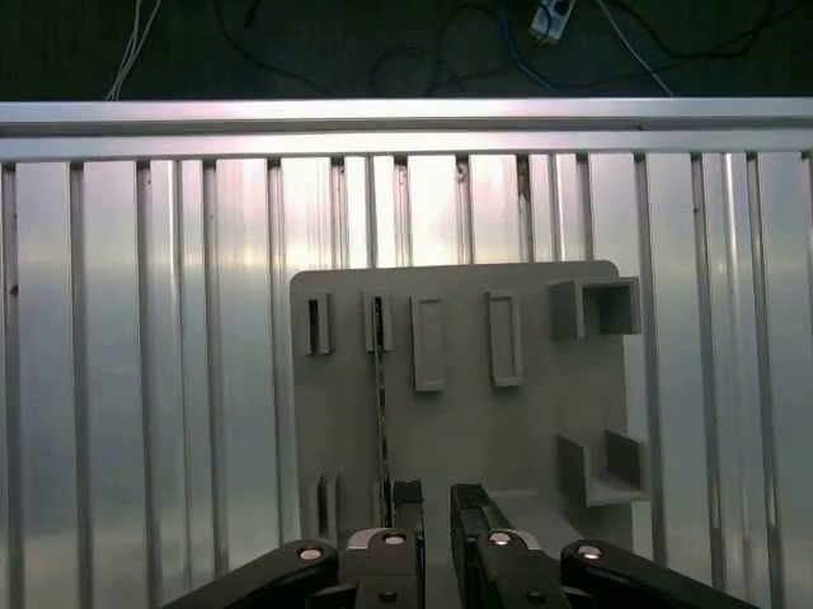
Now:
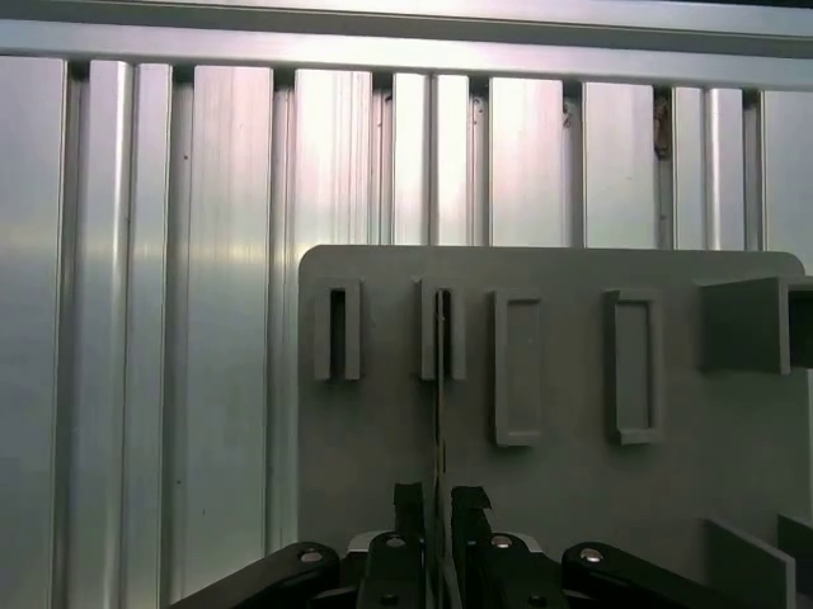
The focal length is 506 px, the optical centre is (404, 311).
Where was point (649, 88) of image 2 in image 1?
[513, 156]
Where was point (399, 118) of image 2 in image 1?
[349, 184]
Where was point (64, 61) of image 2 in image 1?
[133, 162]
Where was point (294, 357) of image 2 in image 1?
[288, 341]
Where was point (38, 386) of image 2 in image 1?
[128, 366]
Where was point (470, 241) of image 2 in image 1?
[398, 262]
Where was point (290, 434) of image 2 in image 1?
[288, 390]
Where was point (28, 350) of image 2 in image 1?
[120, 344]
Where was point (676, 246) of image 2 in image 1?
[535, 258]
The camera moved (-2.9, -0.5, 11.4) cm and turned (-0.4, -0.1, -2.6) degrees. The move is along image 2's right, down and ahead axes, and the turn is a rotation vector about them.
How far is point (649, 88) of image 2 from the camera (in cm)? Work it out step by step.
Match in image 1: (513, 156)
Lens distortion: small
Without the rotation = (513, 156) rotated by (0.4, 0.1, 2.6) degrees = (521, 157)
Shift in x = 521 - 649 = -128 px
Pixels from centre = 521 - 404 = 117 px
Depth = (focal length * move right - pixels from centre * move ahead) / shift = (506 * (-2.9) - 117 * 11.4) / (-128) = (-1467.4 - 1333.8) / (-128) = -2801.2 / (-128) = 21.9 cm
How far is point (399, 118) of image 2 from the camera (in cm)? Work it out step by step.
Match in image 1: (349, 184)
Lens distortion: small
Without the rotation = (349, 184) rotated by (0.4, 0.1, 2.6) degrees = (356, 178)
Shift in y = 178 - 118 = 60 px
Pixels from centre = 178 - 311 = -133 px
Depth = (focal length * move down - pixels from centre * move ahead) / shift = (506 * (-0.5) - (-133) * 11.4) / 60 = (-253 - (-1516.2)) / 60 = 1263.2 / 60 = 21.1 cm
